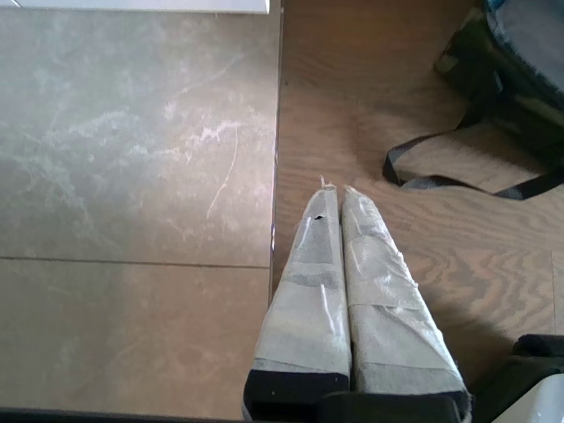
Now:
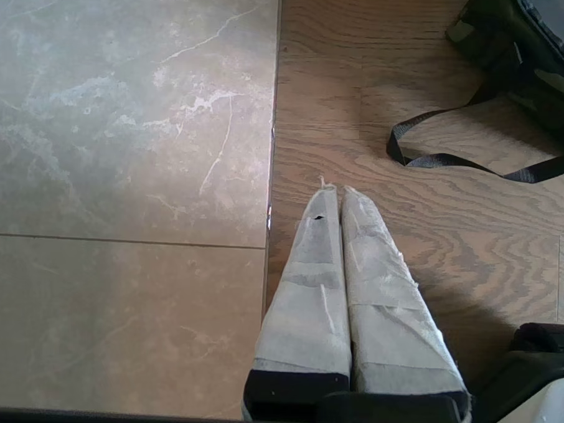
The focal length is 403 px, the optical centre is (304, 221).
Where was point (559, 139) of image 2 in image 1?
[544, 159]
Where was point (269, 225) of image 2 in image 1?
[273, 245]
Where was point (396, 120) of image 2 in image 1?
[390, 145]
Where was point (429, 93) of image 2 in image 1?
[420, 120]
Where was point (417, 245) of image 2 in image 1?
[415, 262]
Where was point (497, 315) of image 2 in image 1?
[495, 329]
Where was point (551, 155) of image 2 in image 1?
[537, 174]
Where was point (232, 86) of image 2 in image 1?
[237, 117]
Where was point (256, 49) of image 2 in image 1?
[259, 83]
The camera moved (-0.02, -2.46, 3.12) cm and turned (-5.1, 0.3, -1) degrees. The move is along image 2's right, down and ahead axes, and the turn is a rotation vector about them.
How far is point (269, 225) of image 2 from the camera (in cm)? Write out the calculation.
Same point in image 1: (273, 245)
Lens distortion: small
Corrected for the turn = (273, 245) rotated by (5.1, -0.3, 1) degrees = (271, 209)
Shift in y = 209 - 225 = -16 px
Pixels from centre = 209 - 221 = -12 px
Depth = (focal length * move down - pixels from centre * move ahead) / shift = (403 * (-2.46) - (-12) * 3.12) / (-16) = (-991.38 - (-37.44)) / (-16) = -953.94 / (-16) = 59.6 cm
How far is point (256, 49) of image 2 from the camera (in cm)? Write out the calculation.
Same point in image 1: (259, 83)
Lens distortion: small
Corrected for the turn = (259, 83) rotated by (5.1, -0.3, 1) degrees = (258, 41)
Shift in y = 41 - 49 = -8 px, too small to triangulate
Estimated depth ≈ 62.0 cm
